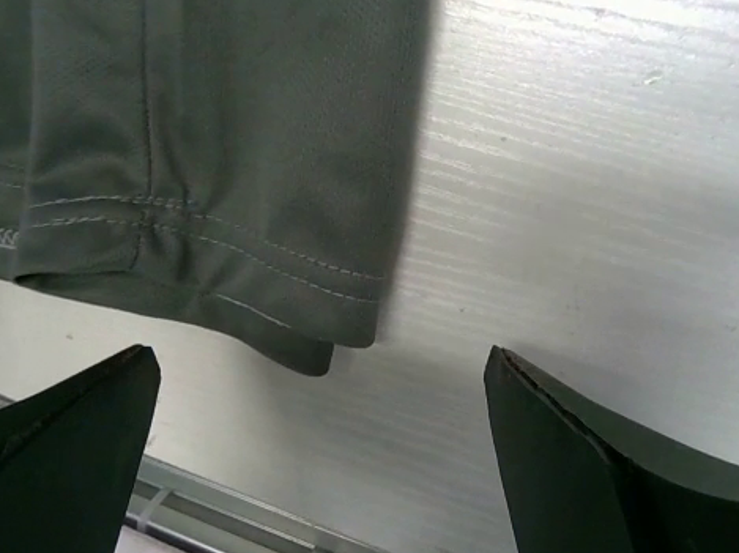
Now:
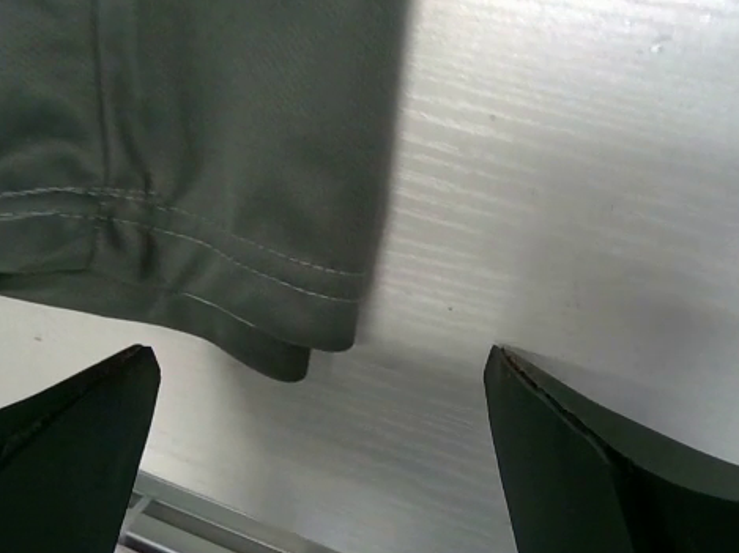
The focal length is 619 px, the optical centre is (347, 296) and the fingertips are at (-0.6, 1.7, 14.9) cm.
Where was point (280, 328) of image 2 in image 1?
[307, 326]
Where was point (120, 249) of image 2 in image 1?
[160, 253]
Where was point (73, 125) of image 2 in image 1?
[120, 139]
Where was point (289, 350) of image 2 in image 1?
[316, 346]
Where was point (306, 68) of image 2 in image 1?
[337, 92]
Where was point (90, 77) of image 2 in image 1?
[137, 97]
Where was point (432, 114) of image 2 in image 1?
[449, 135]
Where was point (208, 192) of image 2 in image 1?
[242, 202]
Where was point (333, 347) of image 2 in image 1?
[356, 344]
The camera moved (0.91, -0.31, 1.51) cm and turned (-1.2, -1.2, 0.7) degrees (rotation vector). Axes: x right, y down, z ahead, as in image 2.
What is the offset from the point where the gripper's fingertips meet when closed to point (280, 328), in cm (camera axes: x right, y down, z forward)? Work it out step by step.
In image 1: (307, 326)
Lens distortion: small
Corrected for the turn = (307, 326) rotated by (1.2, 1.2, -0.7) degrees = (320, 313)
Disparity in x = 320 − 280 = 40 px
Pixels from centre = 320 − 347 = -27 px
Depth = (focal length × move right − pixels from centre × move ahead) / disparity = (619 × 0.91 − (-27) × 1.51) / 40 = (563.29 − (-40.77)) / 40 = 604.06 / 40 = 15.1 cm
Right of the camera = (x − centre x) × depth / focal length = (280 − 347) × 15.1 / 619 = -1.6 cm
Down from the camera = (y − centre y) × depth / focal length = (328 − 296) × 15.1 / 619 = 0.8 cm
From the fingertips = (right, down, depth) − fingertips = (-1.6, 0.8, 15.1) − (-0.6, 1.7, 14.9) = (-1.0, -0.9, 0.2) cm
Would the fingertips close on that exact spot? maybe
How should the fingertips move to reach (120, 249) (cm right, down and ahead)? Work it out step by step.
In image 1: (160, 253)
Lens distortion: small
Corrected for the turn = (160, 253) rotated by (1.2, 1.2, -0.7) degrees = (173, 242)
Disparity in x = 173 − 120 = 53 px
Pixels from centre = 173 − 347 = -174 px
Depth = (focal length × move right − pixels from centre × move ahead) / disparity = (619 × 0.91 − (-174) × 1.51) / 53 = (563.29 − (-262.74)) / 53 = 826.03 / 53 = 15.6 cm
Right of the camera = (x − centre x) × depth / focal length = (120 − 347) × 15.6 / 619 = -5.7 cm
Down from the camera = (y − centre y) × depth / focal length = (249 − 296) × 15.6 / 619 = -1.2 cm
From the fingertips = (right, down, depth) − fingertips = (-5.7, -1.2, 15.6) − (-0.6, 1.7, 14.9) = (-5.1, -2.9, 0.7) cm
Would the fingertips close on that exact spot? no
